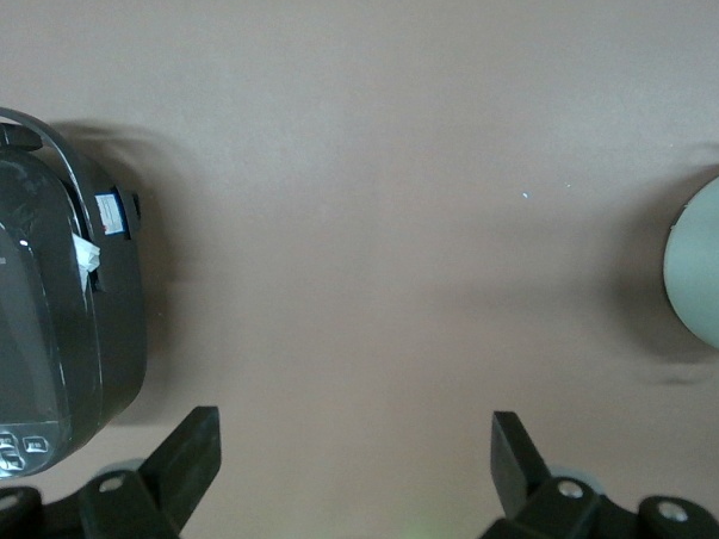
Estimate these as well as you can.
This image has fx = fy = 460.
To line up with the big black electric cooker at (60, 316), the gripper must shift left.
The camera is separated from the big black electric cooker at (60, 316) by 44.2 cm.
